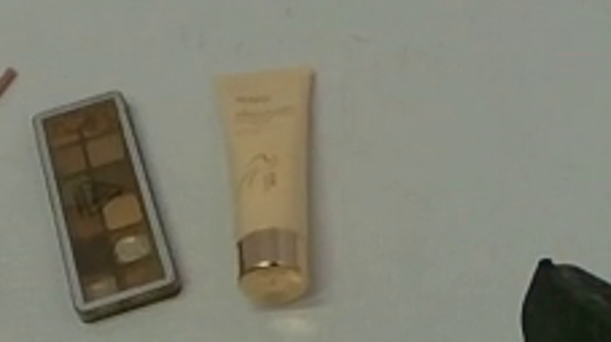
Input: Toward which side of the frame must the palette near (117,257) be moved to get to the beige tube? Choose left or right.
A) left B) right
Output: B) right
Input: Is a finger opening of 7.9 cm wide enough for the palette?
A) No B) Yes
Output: B) Yes
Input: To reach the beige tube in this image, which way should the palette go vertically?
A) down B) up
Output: B) up
